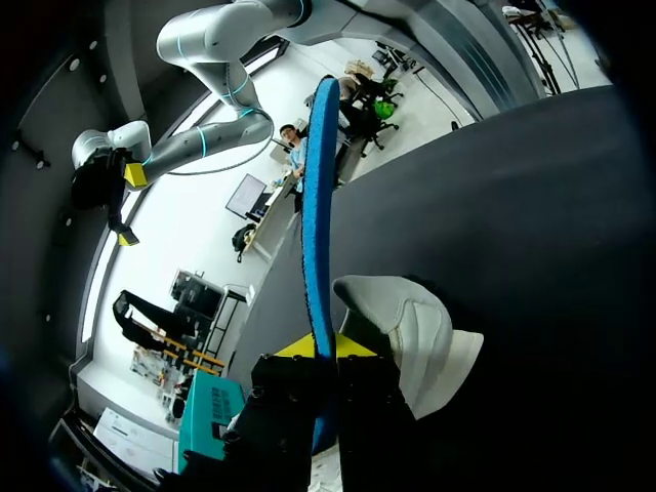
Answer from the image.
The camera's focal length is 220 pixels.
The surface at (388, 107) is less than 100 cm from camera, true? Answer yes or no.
no

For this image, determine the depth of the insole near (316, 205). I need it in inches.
2.8 in

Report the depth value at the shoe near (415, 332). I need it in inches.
4.0 in

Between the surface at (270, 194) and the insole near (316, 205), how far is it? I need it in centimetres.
306.1 cm

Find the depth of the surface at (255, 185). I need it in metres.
2.929 m

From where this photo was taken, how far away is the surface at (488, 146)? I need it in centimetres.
20.6 cm

